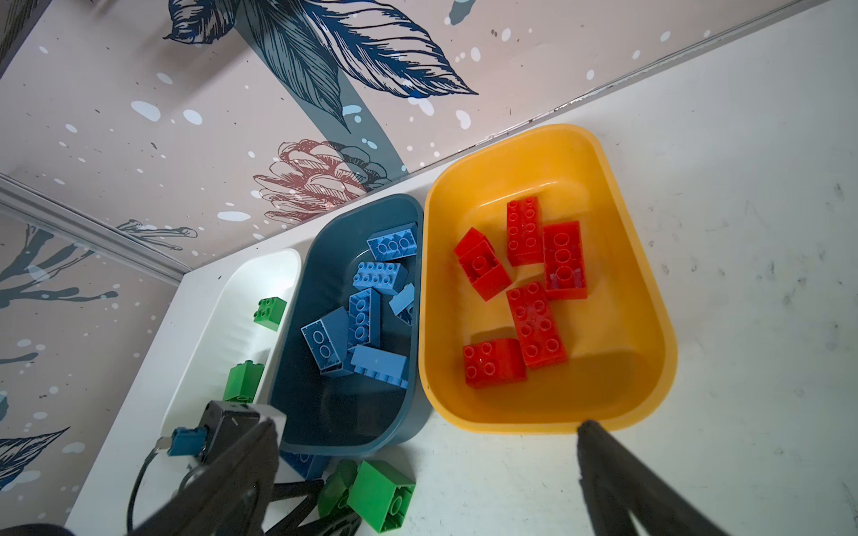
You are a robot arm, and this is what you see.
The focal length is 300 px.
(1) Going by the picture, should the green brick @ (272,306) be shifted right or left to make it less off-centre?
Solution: Right.
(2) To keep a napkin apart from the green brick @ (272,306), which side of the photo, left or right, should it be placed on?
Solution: Right.
